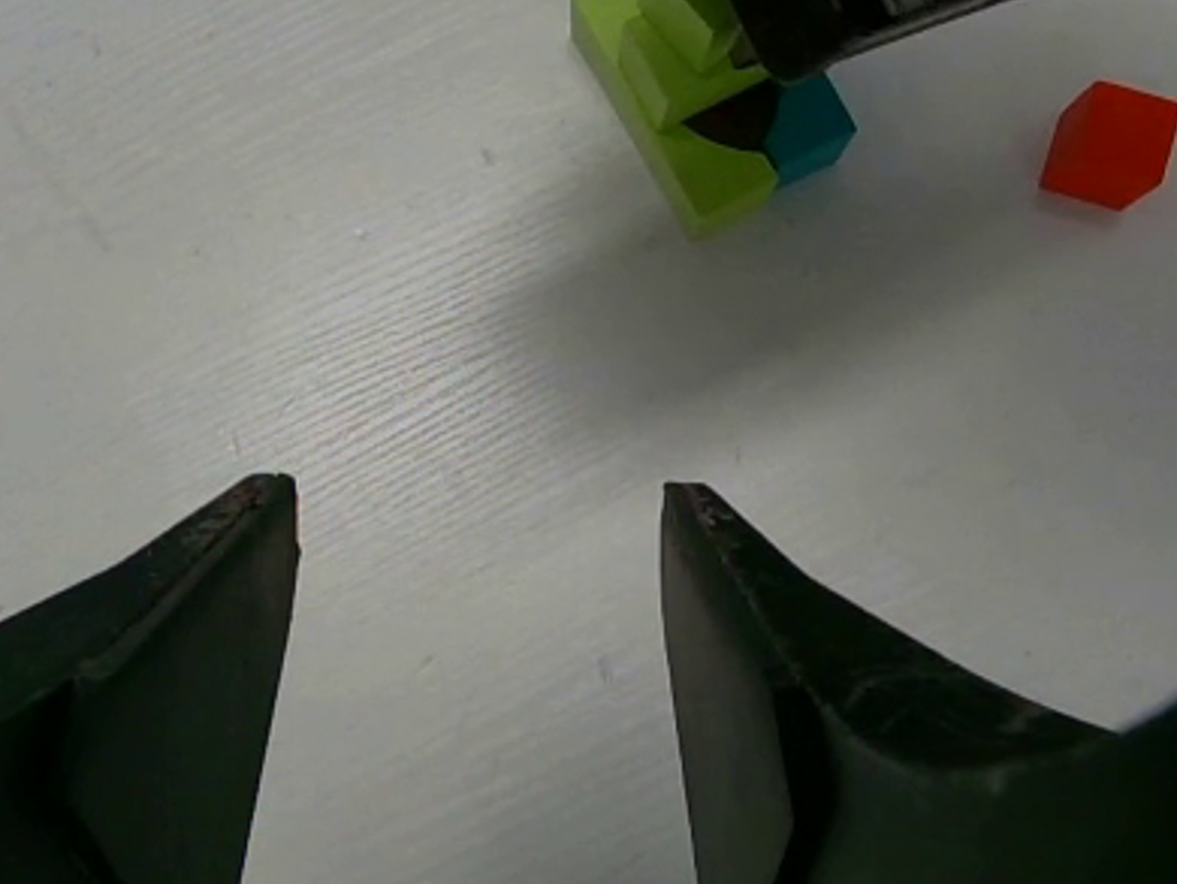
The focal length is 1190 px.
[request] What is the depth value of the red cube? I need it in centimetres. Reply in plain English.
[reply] It's roughly 32.0cm from the lens.
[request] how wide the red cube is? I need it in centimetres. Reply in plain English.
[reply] Around 2.9cm, I'd say.
